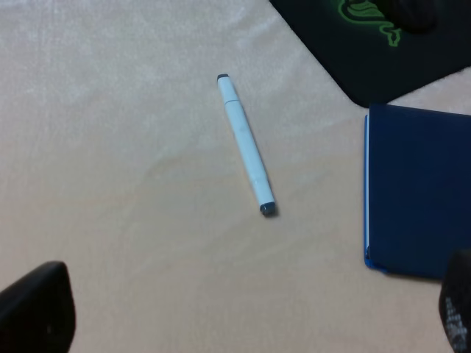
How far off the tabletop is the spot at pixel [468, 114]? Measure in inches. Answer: 0.6 inches
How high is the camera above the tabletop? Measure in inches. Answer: 13.6 inches
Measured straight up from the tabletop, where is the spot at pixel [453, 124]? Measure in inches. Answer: 0.6 inches
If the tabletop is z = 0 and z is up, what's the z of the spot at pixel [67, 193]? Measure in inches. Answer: 0.0 inches
